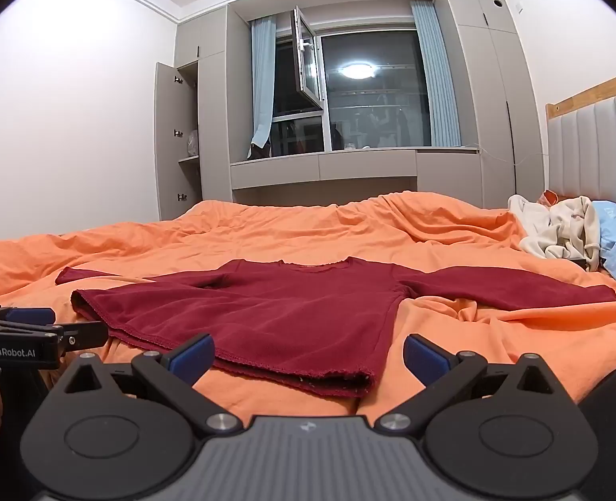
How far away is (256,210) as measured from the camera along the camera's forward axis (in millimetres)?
1493

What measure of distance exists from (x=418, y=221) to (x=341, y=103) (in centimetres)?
214.1

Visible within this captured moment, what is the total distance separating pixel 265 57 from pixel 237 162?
3.750 ft

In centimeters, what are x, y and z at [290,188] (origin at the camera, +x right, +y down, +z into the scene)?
(-13.4, -47.2, 220.5)

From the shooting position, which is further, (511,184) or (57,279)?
(511,184)

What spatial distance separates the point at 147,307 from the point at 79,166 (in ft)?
5.65

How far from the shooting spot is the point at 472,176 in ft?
5.68

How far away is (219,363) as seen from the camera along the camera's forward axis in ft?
0.65

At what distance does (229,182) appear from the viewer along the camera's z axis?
214.8 cm

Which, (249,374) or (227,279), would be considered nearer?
(249,374)

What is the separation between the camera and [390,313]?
0.955 feet

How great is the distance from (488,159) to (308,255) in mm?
1636

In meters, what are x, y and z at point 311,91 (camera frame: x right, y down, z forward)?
(0.030, -1.330, 2.221)

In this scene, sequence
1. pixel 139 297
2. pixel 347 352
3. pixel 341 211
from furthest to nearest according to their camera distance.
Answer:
pixel 341 211
pixel 139 297
pixel 347 352

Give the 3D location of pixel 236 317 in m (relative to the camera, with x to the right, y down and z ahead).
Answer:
(-0.073, 0.068, 0.293)

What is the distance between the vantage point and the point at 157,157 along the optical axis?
2.02 m

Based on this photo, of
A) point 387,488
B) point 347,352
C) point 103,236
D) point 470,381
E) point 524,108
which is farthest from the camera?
point 524,108

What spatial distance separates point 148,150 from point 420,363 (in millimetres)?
2363

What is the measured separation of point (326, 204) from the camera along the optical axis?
2.19 m

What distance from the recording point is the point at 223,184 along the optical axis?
2.16m

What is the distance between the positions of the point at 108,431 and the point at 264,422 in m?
0.04

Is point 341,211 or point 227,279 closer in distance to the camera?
point 227,279

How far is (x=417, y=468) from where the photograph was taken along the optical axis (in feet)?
0.13
